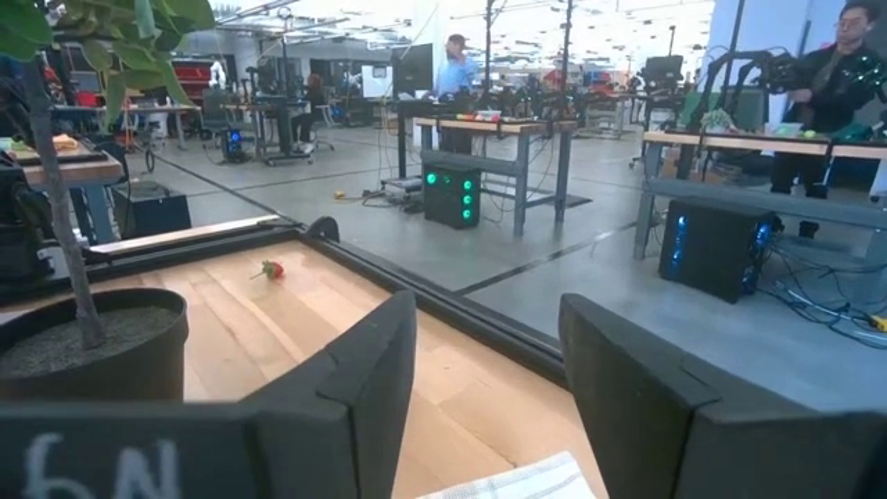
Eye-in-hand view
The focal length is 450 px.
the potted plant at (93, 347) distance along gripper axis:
18 cm
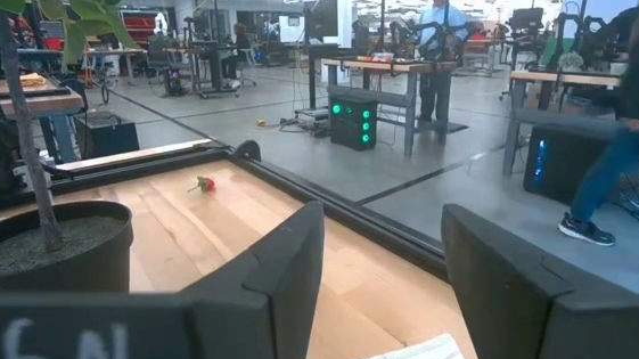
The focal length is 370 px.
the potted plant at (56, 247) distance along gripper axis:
18 cm
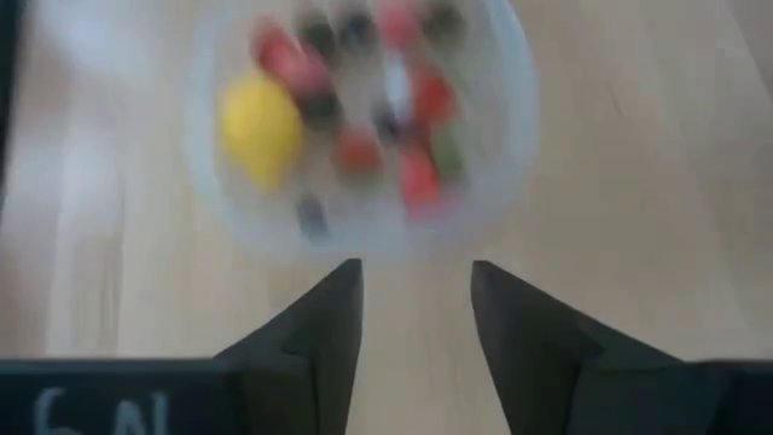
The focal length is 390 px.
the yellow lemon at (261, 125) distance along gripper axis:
11 cm
